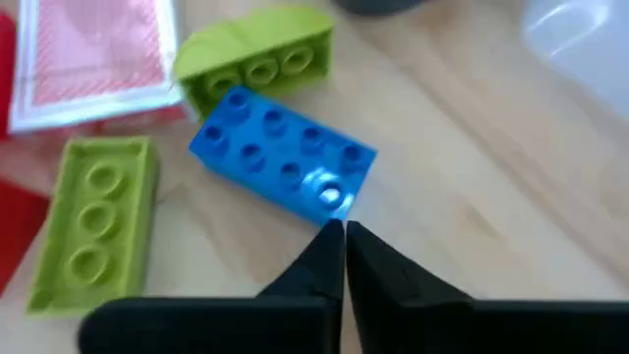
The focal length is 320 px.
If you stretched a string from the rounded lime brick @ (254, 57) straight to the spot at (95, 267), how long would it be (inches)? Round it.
4 inches
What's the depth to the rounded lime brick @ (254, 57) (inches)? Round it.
5 inches
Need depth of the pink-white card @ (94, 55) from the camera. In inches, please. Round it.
5 inches
